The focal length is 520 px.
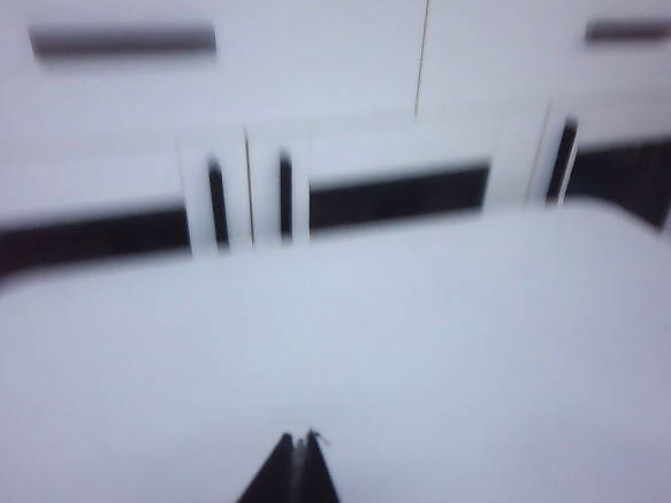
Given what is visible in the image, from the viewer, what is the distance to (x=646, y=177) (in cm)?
83.5

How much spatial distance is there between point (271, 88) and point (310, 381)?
0.980 ft

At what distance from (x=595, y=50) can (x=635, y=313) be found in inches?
14.26

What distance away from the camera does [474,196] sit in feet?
2.341

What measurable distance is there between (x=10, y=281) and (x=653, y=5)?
0.816 metres

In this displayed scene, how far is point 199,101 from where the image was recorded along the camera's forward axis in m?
0.514

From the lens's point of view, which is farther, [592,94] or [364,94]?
[592,94]

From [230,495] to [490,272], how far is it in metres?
0.339

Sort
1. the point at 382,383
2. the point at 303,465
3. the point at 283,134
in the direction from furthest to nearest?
1. the point at 283,134
2. the point at 382,383
3. the point at 303,465

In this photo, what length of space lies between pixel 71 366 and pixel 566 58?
2.096 feet

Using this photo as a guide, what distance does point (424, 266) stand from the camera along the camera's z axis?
0.549 metres

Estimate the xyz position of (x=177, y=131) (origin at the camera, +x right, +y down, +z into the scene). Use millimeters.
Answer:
(-156, -119, 522)

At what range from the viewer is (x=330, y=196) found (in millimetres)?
629

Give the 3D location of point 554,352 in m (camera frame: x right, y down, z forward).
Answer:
(0.184, 0.085, 0.438)

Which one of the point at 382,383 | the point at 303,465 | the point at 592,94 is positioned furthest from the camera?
the point at 592,94

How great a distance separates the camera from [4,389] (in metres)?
0.394

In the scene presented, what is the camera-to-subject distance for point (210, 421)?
0.372 meters

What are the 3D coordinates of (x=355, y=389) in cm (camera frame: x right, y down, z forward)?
(1.5, 10.5, 40.0)

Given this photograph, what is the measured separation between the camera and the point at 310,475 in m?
0.085

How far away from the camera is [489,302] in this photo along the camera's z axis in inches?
19.63

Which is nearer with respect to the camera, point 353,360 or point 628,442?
point 628,442

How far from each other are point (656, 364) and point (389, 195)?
0.345m

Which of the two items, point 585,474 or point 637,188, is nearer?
point 585,474
